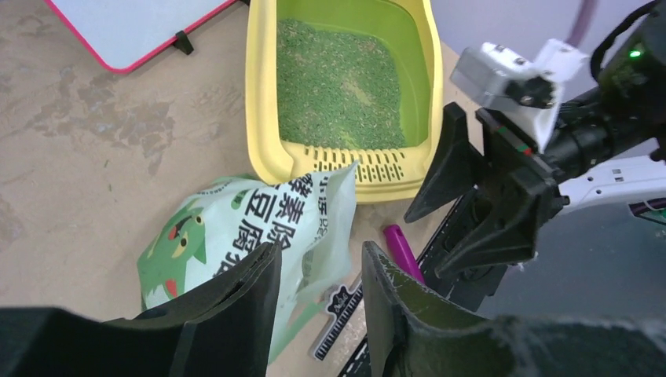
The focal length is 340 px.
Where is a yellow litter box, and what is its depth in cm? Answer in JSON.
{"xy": [394, 20], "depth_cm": 58.0}
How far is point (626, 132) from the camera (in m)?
0.240
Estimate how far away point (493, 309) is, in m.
0.517
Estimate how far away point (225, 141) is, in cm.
49.9
